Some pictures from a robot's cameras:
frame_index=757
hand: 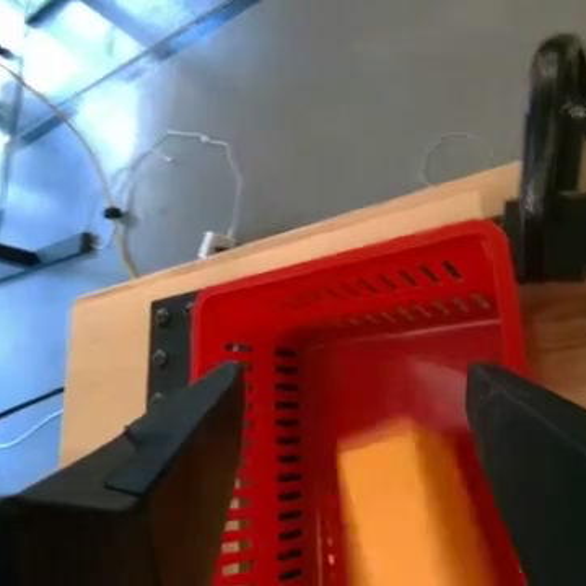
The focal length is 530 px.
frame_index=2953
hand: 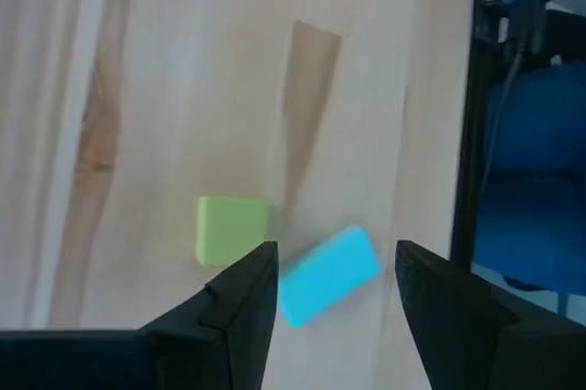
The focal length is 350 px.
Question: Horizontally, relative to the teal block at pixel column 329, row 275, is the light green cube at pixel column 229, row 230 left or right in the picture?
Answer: left

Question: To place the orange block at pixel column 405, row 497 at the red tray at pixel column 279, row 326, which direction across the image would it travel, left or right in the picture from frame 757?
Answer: left

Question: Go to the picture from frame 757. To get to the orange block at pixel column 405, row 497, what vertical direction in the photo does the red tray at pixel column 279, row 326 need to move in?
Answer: down

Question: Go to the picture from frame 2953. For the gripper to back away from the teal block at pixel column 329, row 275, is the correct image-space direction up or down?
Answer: up

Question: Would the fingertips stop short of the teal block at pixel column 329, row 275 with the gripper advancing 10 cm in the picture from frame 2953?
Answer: no

